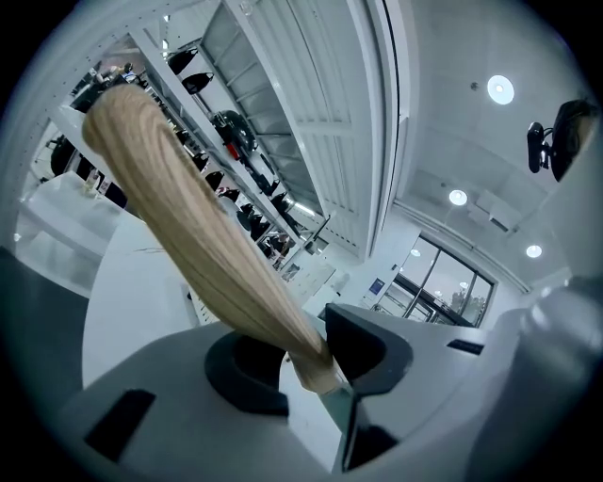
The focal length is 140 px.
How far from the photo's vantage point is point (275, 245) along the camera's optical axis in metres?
2.498

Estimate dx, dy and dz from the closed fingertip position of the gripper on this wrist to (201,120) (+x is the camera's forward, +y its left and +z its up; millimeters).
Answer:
(327, 456, 574)

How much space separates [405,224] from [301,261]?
3.958 meters

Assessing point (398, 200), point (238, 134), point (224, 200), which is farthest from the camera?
point (398, 200)

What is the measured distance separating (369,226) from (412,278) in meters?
2.970

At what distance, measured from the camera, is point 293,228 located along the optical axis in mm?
1324

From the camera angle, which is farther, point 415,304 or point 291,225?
point 415,304

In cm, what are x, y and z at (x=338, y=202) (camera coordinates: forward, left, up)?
(329.5, -85.0, 86.9)

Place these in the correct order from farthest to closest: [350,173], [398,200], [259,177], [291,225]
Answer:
[398,200] > [350,173] > [291,225] > [259,177]

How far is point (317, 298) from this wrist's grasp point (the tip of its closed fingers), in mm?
4243

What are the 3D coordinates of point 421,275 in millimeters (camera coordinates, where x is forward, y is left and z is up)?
(3848, -3917, -1204)

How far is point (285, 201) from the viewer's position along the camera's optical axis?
1.904m

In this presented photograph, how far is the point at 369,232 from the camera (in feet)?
9.643

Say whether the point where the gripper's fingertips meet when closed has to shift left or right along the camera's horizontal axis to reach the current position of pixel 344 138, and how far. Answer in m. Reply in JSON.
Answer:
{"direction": "right", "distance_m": 0.583}

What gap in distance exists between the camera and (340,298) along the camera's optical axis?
4002mm

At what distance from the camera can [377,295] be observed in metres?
3.799

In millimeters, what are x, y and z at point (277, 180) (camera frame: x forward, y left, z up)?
(1604, 304, 699)

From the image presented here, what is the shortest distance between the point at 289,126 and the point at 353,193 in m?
2.167

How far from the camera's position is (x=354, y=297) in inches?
155.00

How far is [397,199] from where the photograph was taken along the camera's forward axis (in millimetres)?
4516

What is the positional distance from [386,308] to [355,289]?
1161mm

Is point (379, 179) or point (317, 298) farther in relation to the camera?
point (317, 298)

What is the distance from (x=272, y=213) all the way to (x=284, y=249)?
1.063 m

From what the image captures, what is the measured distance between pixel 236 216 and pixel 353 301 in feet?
13.305

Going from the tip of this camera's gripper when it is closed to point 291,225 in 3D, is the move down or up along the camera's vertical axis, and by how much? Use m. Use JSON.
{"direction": "up", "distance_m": 0.177}

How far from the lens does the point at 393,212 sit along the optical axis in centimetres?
477.0

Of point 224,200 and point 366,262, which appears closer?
point 224,200
